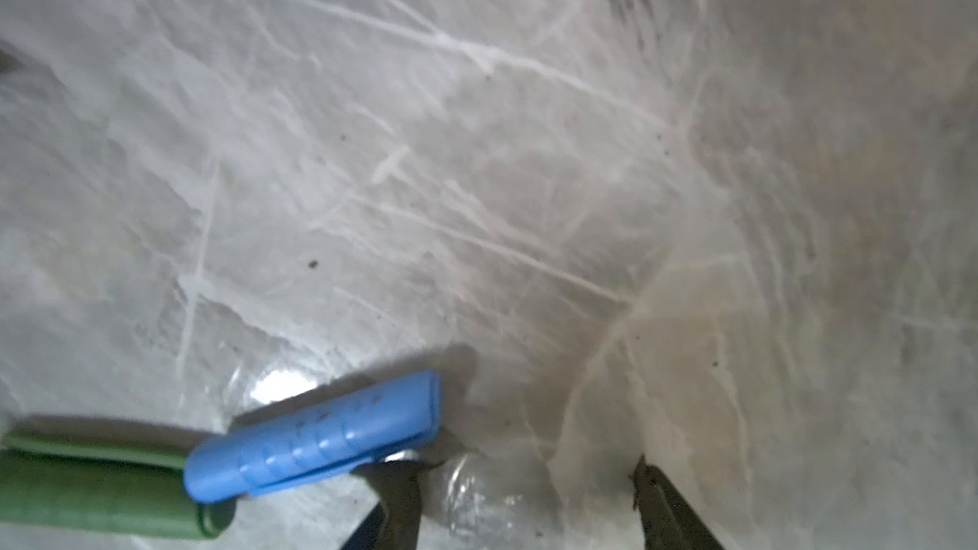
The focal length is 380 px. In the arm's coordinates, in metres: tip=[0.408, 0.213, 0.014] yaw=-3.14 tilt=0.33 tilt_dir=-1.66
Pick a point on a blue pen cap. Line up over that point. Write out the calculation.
Blue pen cap: pixel (314, 439)
Going straight down, the gripper lands at: (522, 479)
Offset right in the picture ≈ -0.046 m
Offset up in the picture ≈ 0.017 m
Picture right, in the arm's axes = (cos(yaw), sin(yaw)) = (cos(-3.14), sin(-3.14)) = (-1.000, -0.002)
Picture up, in the arm's axes = (-sin(yaw), cos(yaw)) = (0.002, -1.000)
Move = offset right * picture right + offset up * picture up = -0.046 * (-1.000, -0.002) + 0.017 * (0.002, -1.000) = (0.046, -0.017) m
New position = tip + move = (0.408, 0.213) + (0.046, -0.017) = (0.454, 0.196) m
Length of the move = sqrt(0.046^2 + (-0.017)^2) = 0.049 m
Lined up before moving (within 0.02 m)? 0.049 >= 0.02, so no
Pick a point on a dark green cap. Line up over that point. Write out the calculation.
Dark green cap: pixel (96, 492)
Going straight down, the gripper lands at: (522, 479)
Offset right in the picture ≈ -0.097 m
Offset up in the picture ≈ 0.004 m
Picture right, in the arm's axes = (cos(yaw), sin(yaw)) = (cos(-3.14), sin(-3.14)) = (-1.000, -0.002)
Picture up, in the arm's axes = (-sin(yaw), cos(yaw)) = (0.002, -1.000)
Move = offset right * picture right + offset up * picture up = -0.097 * (-1.000, -0.002) + 0.004 * (0.002, -1.000) = (0.097, -0.004) m
New position = tip + move = (0.408, 0.213) + (0.097, -0.004) = (0.505, 0.209) m
Length of the move = sqrt(0.097^2 + (-0.004)^2) = 0.097 m
Lined up before moving (within 0.02 m)? 0.097 >= 0.02, so no
